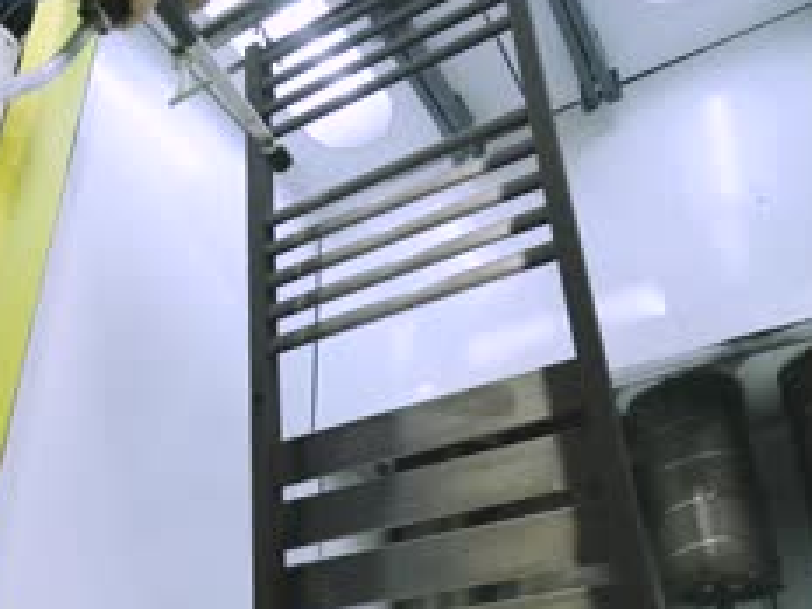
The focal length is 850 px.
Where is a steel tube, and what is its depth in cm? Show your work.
Pixel: (404, 166)
Edge pixels: (274, 222), (526, 113)
Size in the image = sqrt((526 - 274)^2 + (222 - 113)^2) = 275 px
True size ≈ 43.5 cm
Distance = focal length * true size / size in the image = 850 * 43.5 / 275 = 134.5 cm
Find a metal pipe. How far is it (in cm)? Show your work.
Pixel: (421, 295)
Edge pixels: (274, 348), (554, 250)
Size in the image = sqrt((554 - 274)^2 + (348 - 250)^2) = 297 px
True size ≈ 43.1 cm
Distance = focal length * true size / size in the image = 850 * 43.1 / 297 = 123.4 cm
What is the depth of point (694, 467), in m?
1.595
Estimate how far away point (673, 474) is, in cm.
161.3
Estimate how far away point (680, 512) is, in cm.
157.8
